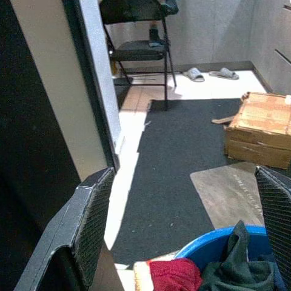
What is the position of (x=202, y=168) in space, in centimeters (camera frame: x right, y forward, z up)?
(27.7, 120.5, -11.4)

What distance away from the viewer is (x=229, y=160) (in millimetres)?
1228

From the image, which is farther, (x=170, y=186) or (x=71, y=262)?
(x=170, y=186)

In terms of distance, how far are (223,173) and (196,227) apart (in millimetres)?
329

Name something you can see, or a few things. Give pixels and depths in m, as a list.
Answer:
- red garment (176, 274): 0.321 m

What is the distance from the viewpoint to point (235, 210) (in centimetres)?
98.9

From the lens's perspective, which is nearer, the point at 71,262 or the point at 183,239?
the point at 71,262

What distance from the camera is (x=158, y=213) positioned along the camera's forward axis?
102.5 cm

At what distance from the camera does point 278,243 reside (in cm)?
8.8

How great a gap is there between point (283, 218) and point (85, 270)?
6.7 centimetres

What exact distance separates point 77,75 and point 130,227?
619 millimetres

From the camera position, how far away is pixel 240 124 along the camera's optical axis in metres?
1.130

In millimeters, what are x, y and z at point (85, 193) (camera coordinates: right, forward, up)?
(-21, 87, -16)

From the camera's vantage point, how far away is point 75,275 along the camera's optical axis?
0.243 feet

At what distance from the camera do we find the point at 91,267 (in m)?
0.082

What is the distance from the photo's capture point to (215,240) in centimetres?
36.8

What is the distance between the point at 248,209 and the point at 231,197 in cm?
8.3

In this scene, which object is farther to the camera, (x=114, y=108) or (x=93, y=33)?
(x=114, y=108)
